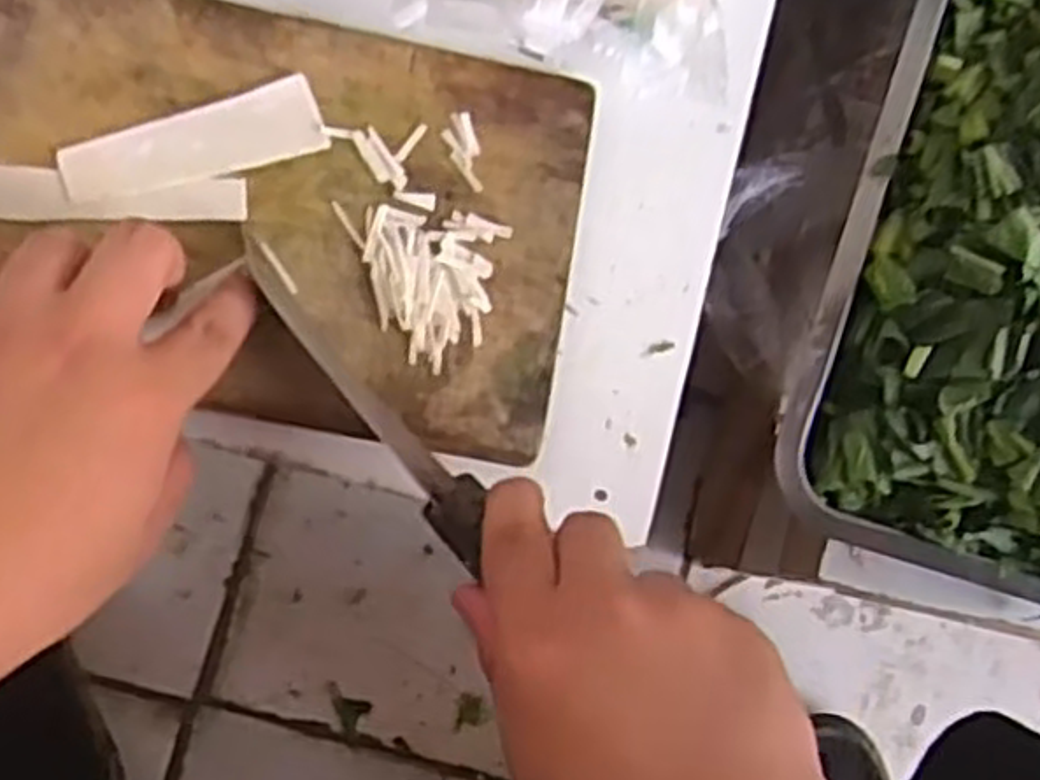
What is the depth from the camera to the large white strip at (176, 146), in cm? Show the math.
Edges: (65, 191), (319, 108)
Physical size across the line of sight ≈ 10.0 cm
Apparent size = sqrt((319 - 65)^2 + (191 - 108)^2) = 267 px
Focal length ≈ 1170 px
Depth = focal length * physical size / apparent size = 1170 * 10.0 / 267 = 43.8 cm
